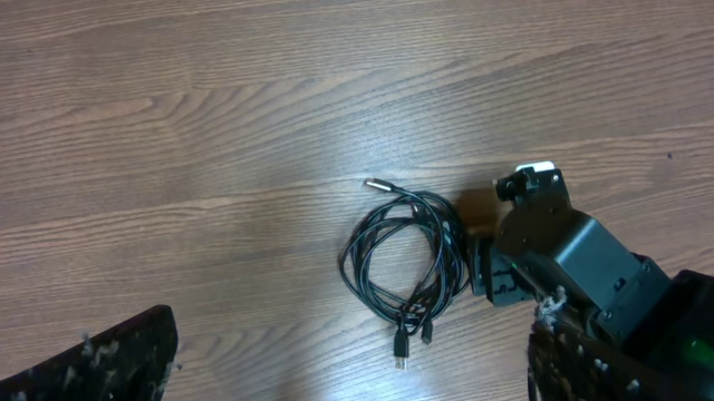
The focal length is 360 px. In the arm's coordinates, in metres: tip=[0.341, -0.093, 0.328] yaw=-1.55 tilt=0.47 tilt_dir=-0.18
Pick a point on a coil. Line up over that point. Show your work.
Coil: at (447, 262)
Spot straight below the gripper: (328, 230)
Error right in the image: about 0.143 m
Error up in the image: about -0.037 m
Image right, in the arm's axes = (cos(yaw), sin(yaw)) = (cos(-1.55), sin(-1.55)) = (0.021, -1.000)
Image up, in the arm's axes = (-sin(yaw), cos(yaw)) = (1.000, 0.021)
Move = error right * image right + error up * image up = 0.143 * (0.021, -1.000) + (-0.037) * (1.000, 0.021) = (-0.034, -0.144) m
Goal = tip + move = (0.341, -0.093) + (-0.034, -0.144) = (0.307, -0.237) m
Length of the move = sqrt((-0.034)^2 + (-0.144)^2) = 0.148 m
Lined up before moving (within 0.02 m)? 0.148 >= 0.02, so no
